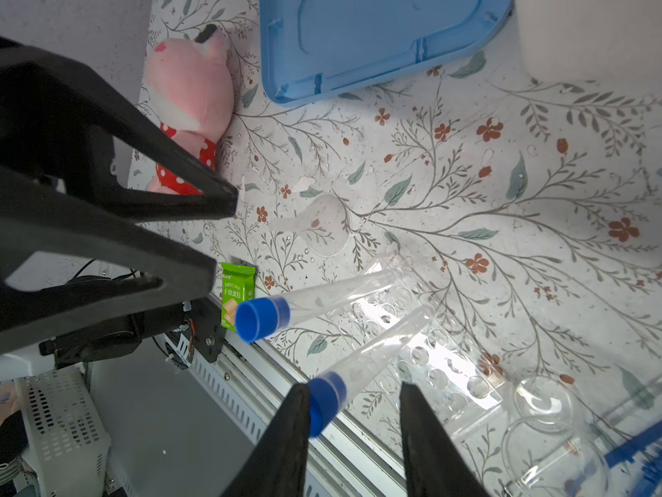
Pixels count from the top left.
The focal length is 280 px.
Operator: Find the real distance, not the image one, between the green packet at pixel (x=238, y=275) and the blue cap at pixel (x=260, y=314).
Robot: Roughly 25.5 cm
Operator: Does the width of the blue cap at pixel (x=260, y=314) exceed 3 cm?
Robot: No
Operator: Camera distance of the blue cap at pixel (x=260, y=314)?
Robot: Roughly 11.1 cm
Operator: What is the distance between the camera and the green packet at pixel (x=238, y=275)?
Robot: Roughly 34.3 cm
